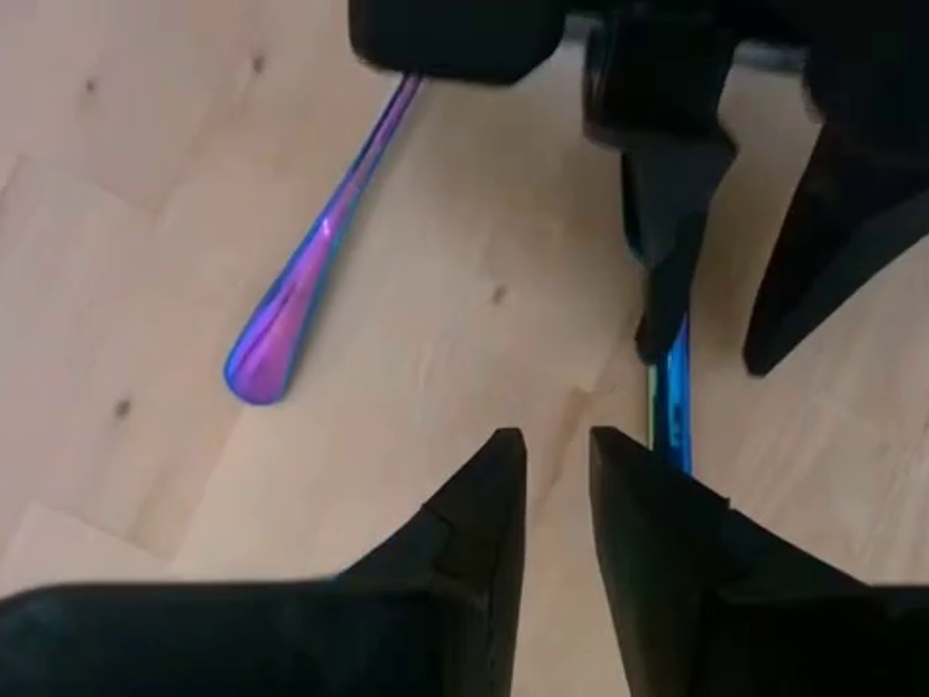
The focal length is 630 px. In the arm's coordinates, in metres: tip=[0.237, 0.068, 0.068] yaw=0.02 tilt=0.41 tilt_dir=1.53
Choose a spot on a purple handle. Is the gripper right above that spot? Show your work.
Purple handle: at (266, 351)
Spot straight below the gripper: (533, 433)
Gap right in the picture ≈ -0.081 m
Gap up in the picture ≈ 0.025 m
Picture right, in the arm's axes = (cos(yaw), sin(yaw)) = (cos(0.02), sin(0.02)) = (1.000, 0.020)
Picture up, in the arm's axes = (-sin(yaw), cos(yaw)) = (-0.020, 1.000)
Move = gap right × picture right + gap up × picture up = -0.081 × (1.000, 0.020) + 0.025 × (-0.020, 1.000) = (-0.082, 0.023) m
New position = tip + move = (0.237, 0.068) + (-0.082, 0.023) = (0.155, 0.091) m
Distance to move = √((-0.082)² + 0.023²) = 0.085 m
Lined up (within 0.02 m)? 0.085 ≥ 0.02, so no
